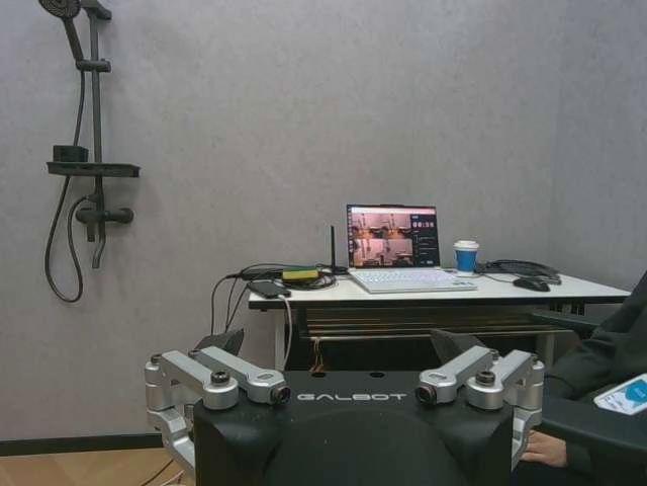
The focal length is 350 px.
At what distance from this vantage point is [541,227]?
141.1 cm

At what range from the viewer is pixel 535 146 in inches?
54.24

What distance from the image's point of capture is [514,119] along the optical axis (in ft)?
4.45

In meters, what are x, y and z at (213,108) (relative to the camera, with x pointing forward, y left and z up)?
(1.215, 0.378, 0.467)

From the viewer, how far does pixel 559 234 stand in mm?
1381

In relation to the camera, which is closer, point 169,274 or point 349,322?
point 349,322

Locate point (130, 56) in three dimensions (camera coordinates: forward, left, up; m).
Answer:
(1.168, 0.649, 0.633)

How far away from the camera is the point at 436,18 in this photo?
128.1cm

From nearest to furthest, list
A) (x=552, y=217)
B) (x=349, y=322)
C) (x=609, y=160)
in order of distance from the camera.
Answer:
(x=349, y=322), (x=609, y=160), (x=552, y=217)

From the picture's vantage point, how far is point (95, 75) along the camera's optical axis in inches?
44.20

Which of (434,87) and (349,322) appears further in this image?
(434,87)

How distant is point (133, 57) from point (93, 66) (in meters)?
0.13

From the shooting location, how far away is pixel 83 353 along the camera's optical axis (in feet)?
4.05

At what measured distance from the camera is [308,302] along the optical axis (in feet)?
2.96

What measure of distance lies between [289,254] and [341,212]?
0.810 ft

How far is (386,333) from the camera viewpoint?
0.96 m

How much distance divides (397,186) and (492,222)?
16.51 inches

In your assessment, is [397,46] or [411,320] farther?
[397,46]

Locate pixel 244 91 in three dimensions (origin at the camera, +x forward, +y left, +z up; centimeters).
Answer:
(122.1, 27.2, 53.0)

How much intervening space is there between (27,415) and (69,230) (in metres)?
0.69

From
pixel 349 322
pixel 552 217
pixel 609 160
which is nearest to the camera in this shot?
pixel 349 322

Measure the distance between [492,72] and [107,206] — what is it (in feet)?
4.95

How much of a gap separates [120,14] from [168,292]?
95.8 centimetres
